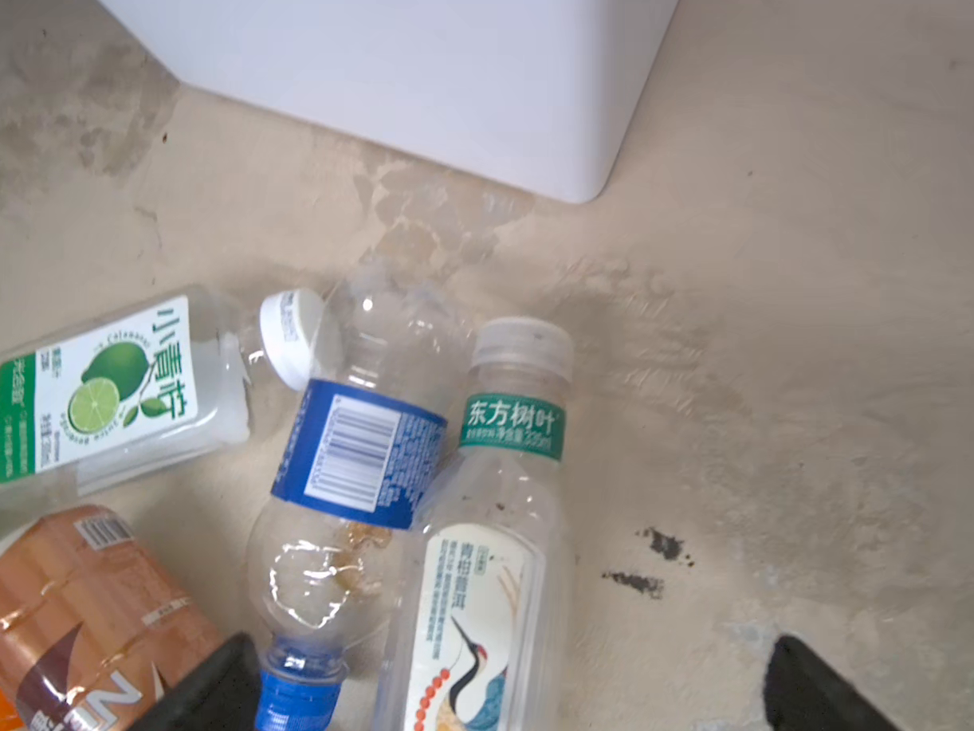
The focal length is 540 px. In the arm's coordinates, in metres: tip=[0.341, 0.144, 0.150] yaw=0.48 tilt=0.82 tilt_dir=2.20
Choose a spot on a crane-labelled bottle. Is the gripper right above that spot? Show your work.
Crane-labelled bottle: at (469, 689)
Going straight down, the gripper lands at: (548, 637)
Error right in the image ≈ -0.023 m
Error up in the image ≈ -0.013 m
Image right, in the arm's axes = (cos(yaw), sin(yaw)) = (cos(0.48), sin(0.48)) = (0.887, 0.462)
Image up, in the arm's axes = (-sin(yaw), cos(yaw)) = (-0.462, 0.887)
Move = error right · image right + error up · image up = -0.023 · (0.887, 0.462) + (-0.013) · (-0.462, 0.887) = (-0.014, -0.022) m
Target = tip + move = (0.341, 0.144) + (-0.014, -0.022) = (0.327, 0.122) m
Length of the move = √((-0.014)² + (-0.022)²) = 0.026 m
Lined up (within 0.02 m)? 0.026 ≥ 0.02, so no
